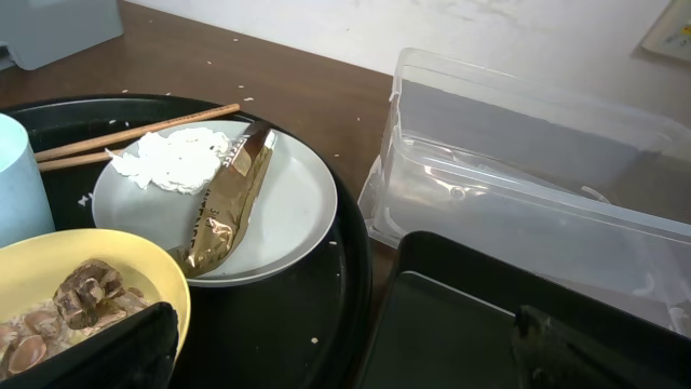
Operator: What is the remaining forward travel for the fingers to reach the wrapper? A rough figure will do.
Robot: 15 cm
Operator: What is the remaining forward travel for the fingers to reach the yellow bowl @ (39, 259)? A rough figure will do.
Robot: 9 cm
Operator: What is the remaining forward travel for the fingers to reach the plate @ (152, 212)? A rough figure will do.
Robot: 17 cm
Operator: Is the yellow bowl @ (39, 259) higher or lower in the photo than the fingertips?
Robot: Higher
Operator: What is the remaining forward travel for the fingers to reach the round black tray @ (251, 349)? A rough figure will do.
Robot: 9 cm
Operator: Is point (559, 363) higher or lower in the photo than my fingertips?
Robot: Lower
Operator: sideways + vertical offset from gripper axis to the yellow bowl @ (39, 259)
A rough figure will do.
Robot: Left by 17 cm, down by 4 cm
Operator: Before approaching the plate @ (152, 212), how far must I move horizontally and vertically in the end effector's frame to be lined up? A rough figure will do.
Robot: Left by 15 cm, down by 6 cm
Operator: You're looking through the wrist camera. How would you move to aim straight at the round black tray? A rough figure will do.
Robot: Left by 6 cm, down by 11 cm
